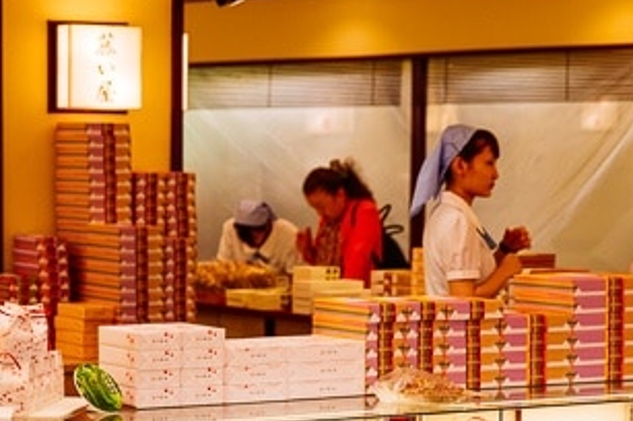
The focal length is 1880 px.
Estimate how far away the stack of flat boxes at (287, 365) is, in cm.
530.1
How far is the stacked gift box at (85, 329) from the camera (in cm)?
752.7
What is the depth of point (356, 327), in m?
5.516
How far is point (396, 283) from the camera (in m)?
9.969
